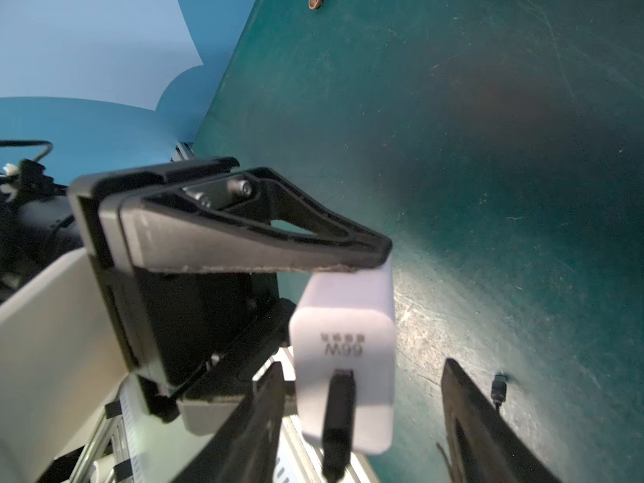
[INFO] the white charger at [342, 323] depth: 0.07 meters.
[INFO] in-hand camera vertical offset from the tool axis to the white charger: Up by 0.03 meters.
